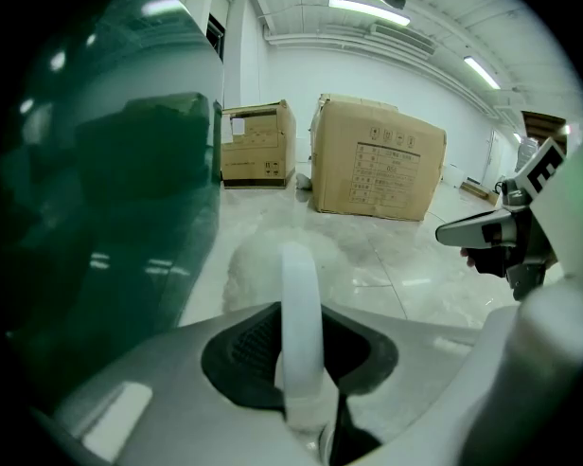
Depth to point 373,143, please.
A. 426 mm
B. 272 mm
A
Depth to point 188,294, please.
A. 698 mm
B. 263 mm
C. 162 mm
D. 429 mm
B
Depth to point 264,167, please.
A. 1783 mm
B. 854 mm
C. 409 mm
B
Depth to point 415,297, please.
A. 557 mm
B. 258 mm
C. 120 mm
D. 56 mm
B
